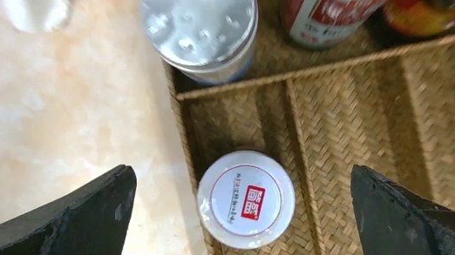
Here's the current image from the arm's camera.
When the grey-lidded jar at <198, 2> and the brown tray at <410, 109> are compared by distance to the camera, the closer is the grey-lidded jar.
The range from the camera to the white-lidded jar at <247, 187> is 23.5 centimetres.
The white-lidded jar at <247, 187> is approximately 6.0 centimetres in width.
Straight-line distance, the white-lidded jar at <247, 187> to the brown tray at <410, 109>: 13.7 centimetres.
